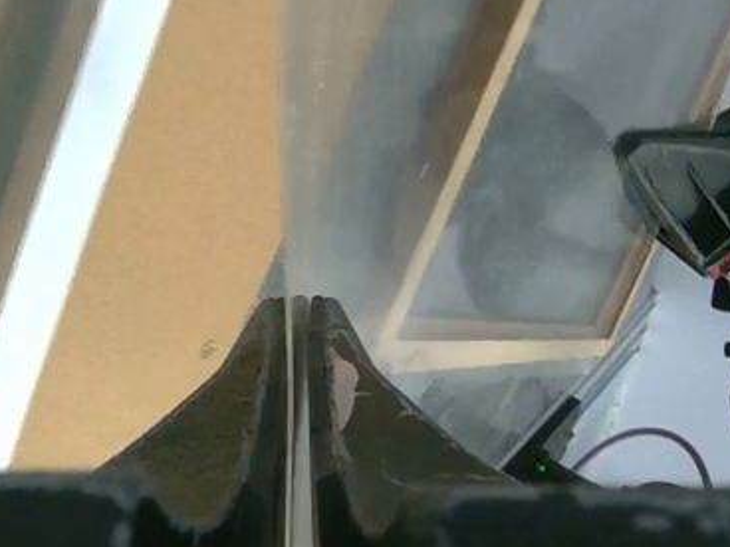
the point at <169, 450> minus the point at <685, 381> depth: -86.7 cm
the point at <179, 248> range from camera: 23.6 cm
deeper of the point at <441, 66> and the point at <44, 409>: the point at <441, 66>
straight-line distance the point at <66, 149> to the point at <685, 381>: 87.5 cm
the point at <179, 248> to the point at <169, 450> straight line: 15.9 cm
